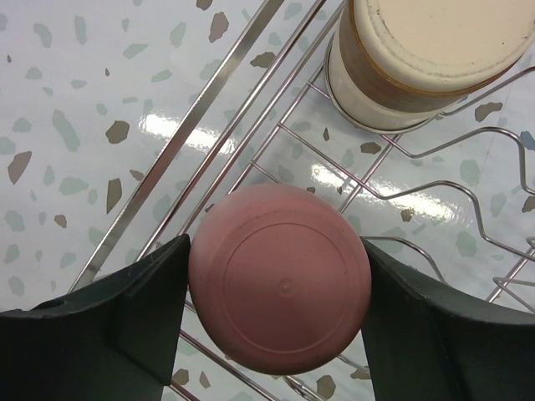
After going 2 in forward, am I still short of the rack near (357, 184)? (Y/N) Y.
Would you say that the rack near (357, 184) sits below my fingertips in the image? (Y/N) N.
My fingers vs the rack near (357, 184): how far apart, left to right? My estimate is 5.9 cm to the right.
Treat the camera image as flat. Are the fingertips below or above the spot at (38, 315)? In the camera image, the fingertips are above the spot at (38, 315).
